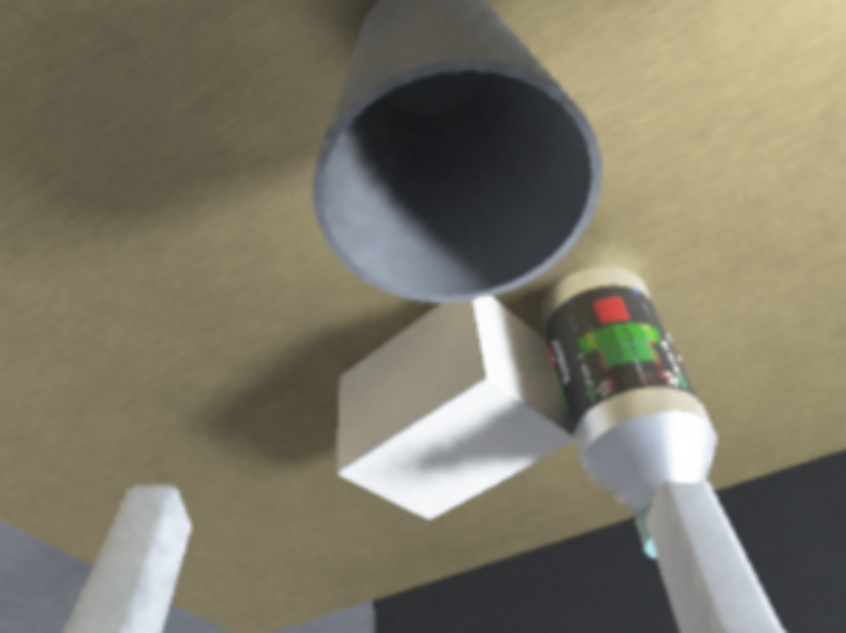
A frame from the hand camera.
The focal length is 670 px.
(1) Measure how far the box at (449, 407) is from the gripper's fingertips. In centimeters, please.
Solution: Around 20.7 cm to the box at (449, 407).
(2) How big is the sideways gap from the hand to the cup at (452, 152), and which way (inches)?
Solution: 0.7 in right.
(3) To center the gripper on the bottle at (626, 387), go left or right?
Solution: Right, no doubt.
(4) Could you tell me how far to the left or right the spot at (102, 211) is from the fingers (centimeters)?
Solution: 15.3 cm left, approximately.
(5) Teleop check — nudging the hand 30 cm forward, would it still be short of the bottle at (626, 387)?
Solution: Nope
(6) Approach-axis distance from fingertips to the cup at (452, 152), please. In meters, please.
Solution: 0.179 m more.
